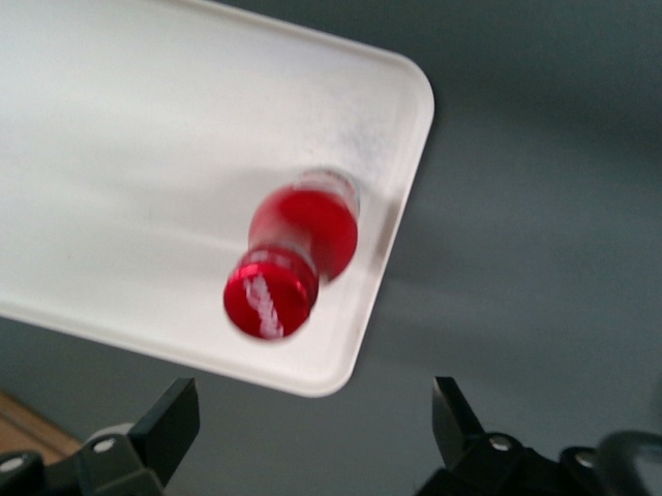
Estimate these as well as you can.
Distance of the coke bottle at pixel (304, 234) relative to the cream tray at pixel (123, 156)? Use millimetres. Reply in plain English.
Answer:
As the crow flies, the cream tray at pixel (123, 156) to the coke bottle at pixel (304, 234) is 211 mm.
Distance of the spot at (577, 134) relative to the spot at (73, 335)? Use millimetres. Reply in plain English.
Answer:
As the crow flies, the spot at (73, 335) to the spot at (577, 134) is 429 mm.
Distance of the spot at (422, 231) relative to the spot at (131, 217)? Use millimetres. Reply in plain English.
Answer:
As the crow flies, the spot at (131, 217) to the spot at (422, 231) is 223 mm.
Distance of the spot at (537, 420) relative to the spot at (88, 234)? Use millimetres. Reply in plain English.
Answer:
As the crow flies, the spot at (88, 234) to the spot at (537, 420) is 405 mm.
